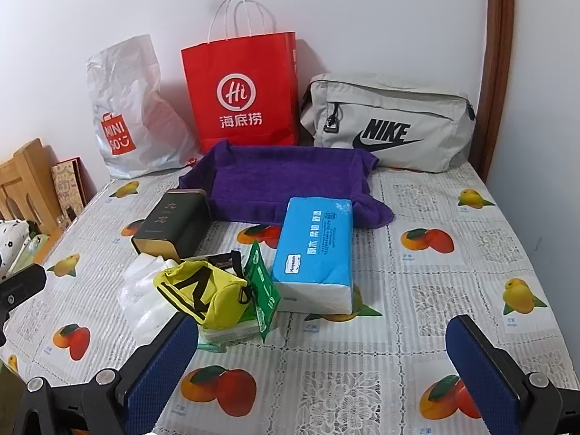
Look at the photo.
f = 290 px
Prompt: Find the distance between the yellow pouch at x=206, y=293 and the camera. [m] A rough figure will do. Leave out the unit.
Response: 0.29

Prompt: Find the distance between the purple towel at x=249, y=184 and the camera. [m] A rough figure will do. Leave out the unit.
Response: 0.55

Prompt: Find the distance between the green packet at x=264, y=293 and the camera. [m] A rough figure will do. Leave out the unit.
Response: 0.29

Prompt: Find the distance between the blue tissue pack at x=312, y=260 and the camera. [m] A rough figure will do. Leave out the unit.
Response: 0.32

Prompt: Hey, how wide's the blue tissue pack at x=312, y=260? [m] A rough figure will do. Leave out the unit.
Response: 0.08

